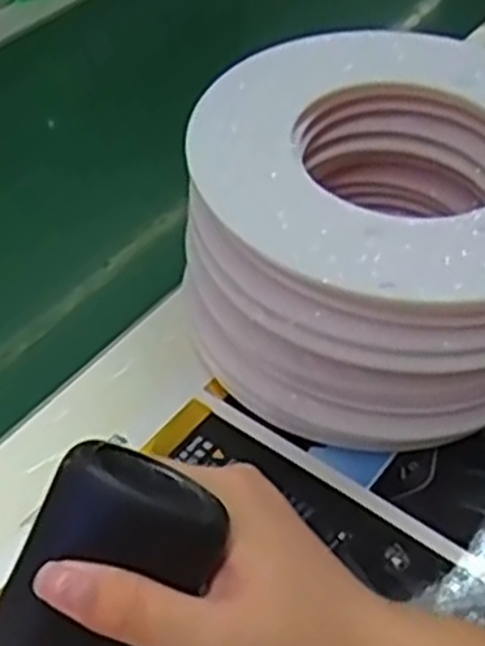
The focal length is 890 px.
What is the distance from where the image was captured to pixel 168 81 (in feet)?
2.986

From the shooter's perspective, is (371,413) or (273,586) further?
(371,413)

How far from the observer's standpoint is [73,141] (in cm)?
88.7

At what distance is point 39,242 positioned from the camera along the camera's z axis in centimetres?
89.2

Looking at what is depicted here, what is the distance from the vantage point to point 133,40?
2.867ft

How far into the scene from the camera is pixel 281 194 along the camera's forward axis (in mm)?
394

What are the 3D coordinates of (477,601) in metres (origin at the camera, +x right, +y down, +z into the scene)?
(0.106, 0.126, 0.407)

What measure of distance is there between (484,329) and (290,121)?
135 millimetres

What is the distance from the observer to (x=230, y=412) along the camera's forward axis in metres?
0.474

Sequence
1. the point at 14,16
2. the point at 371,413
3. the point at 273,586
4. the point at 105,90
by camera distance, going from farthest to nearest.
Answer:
the point at 105,90 → the point at 14,16 → the point at 371,413 → the point at 273,586

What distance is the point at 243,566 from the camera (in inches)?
10.97

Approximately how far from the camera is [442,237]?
1.201 feet

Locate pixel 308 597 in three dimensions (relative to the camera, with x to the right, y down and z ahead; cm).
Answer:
(2.1, 8.7, 28.2)

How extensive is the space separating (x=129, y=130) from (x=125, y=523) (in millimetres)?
698

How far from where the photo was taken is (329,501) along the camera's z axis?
0.441 m

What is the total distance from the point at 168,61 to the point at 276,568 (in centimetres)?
71.5

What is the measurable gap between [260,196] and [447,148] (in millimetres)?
127

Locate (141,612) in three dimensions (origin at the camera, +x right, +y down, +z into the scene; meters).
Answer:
(-0.030, 0.086, 0.263)

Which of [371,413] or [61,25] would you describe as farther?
[61,25]

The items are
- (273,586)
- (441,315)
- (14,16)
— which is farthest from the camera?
(14,16)

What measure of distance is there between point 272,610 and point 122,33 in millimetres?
708

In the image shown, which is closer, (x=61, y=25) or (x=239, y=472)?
(x=239, y=472)

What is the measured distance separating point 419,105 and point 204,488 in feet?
0.847
